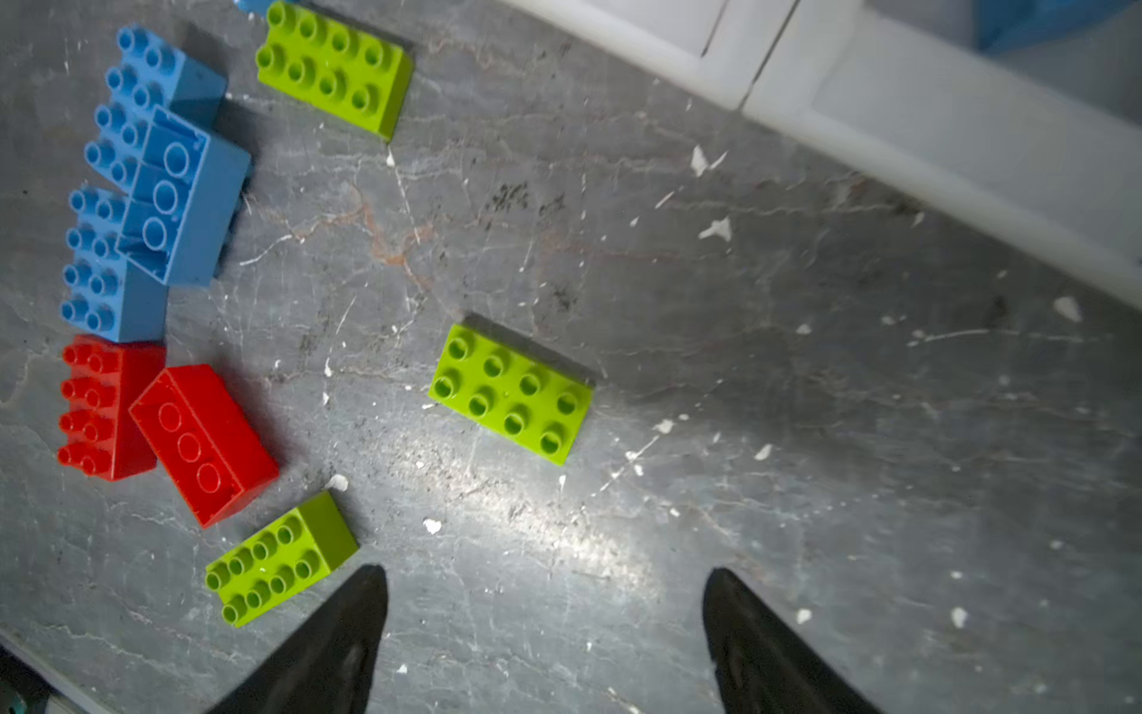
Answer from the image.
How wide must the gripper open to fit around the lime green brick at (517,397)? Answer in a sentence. For the lime green brick at (517,397), the width is 31 mm.
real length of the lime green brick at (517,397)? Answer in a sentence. The real-world length of the lime green brick at (517,397) comes to approximately 63 mm.
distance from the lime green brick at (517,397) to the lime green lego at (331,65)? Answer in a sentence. In the real scene, the lime green brick at (517,397) and the lime green lego at (331,65) are separated by 150 mm, point to point.
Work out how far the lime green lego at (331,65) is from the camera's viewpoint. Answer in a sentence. From the viewpoint of this photo, the lime green lego at (331,65) is 165 mm away.
